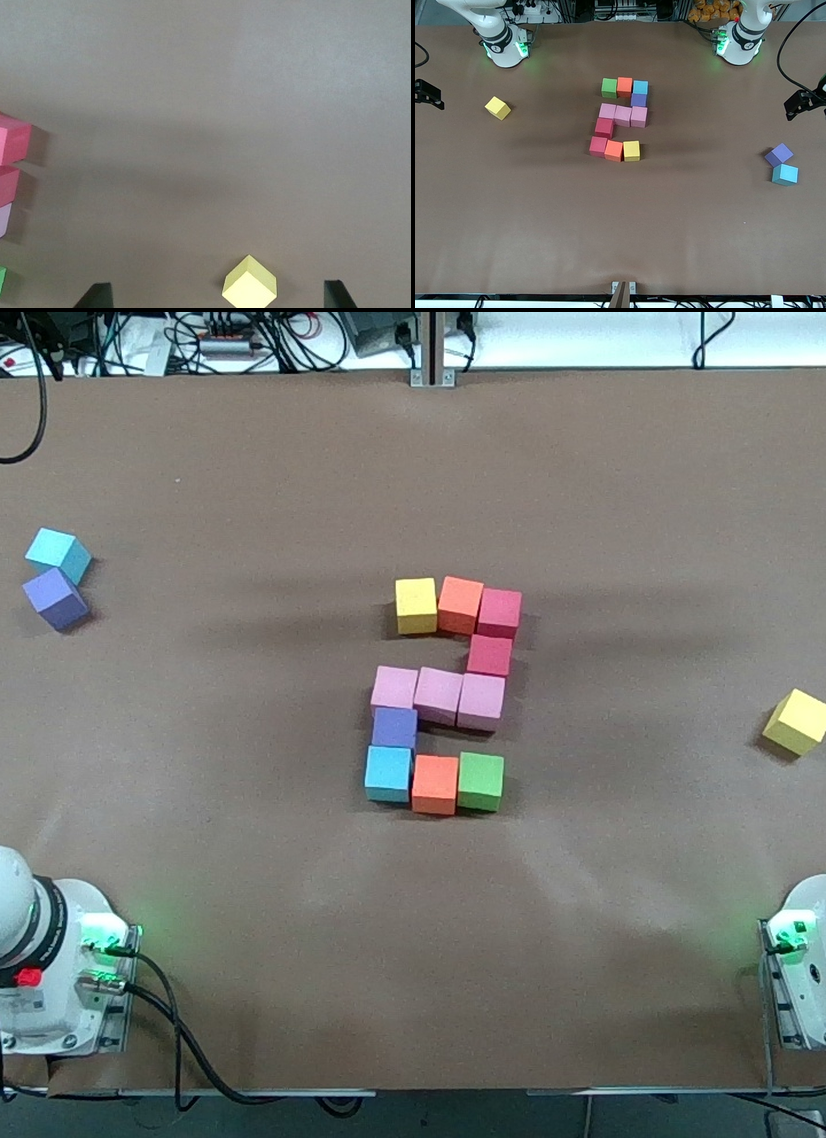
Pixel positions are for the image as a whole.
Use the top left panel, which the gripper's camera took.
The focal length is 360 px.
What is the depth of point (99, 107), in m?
0.58
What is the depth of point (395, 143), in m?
0.56
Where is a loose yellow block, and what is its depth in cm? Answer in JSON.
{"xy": [250, 287], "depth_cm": 55.7}
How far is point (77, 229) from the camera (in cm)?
61.9
